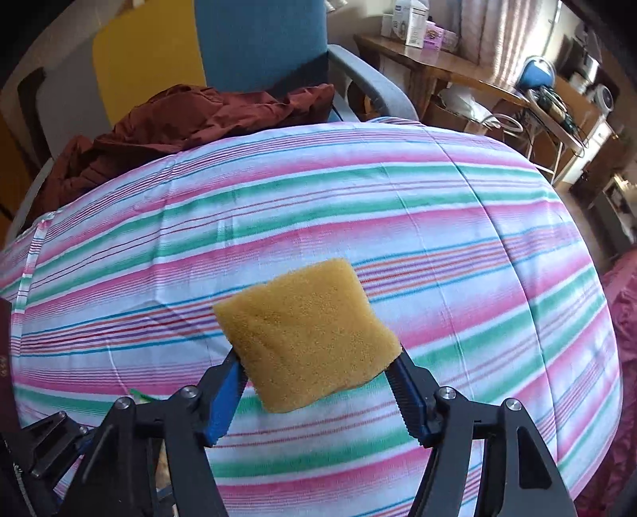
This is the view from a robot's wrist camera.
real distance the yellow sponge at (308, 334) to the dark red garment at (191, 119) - 41.0 cm.
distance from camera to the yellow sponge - 9.3 cm.
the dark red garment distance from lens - 30.3 cm.
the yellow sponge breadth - 5.8 cm.
